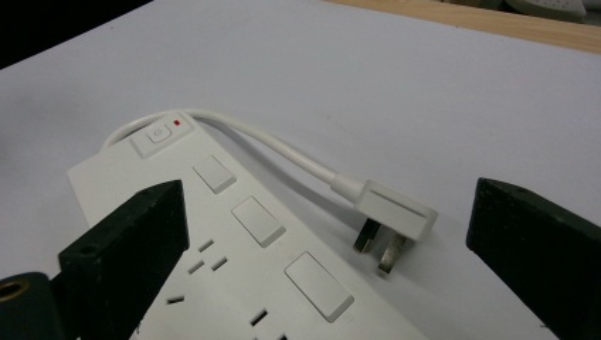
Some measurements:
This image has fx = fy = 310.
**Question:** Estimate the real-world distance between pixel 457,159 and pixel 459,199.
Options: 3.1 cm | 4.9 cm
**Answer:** 3.1 cm

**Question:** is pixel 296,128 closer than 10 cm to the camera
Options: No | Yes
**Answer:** No

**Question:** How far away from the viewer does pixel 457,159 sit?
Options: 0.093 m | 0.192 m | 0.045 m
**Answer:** 0.192 m

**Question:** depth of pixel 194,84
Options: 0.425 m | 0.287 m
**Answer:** 0.287 m

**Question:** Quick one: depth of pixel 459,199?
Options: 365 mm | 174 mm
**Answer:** 174 mm

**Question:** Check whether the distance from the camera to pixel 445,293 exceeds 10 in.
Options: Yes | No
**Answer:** No

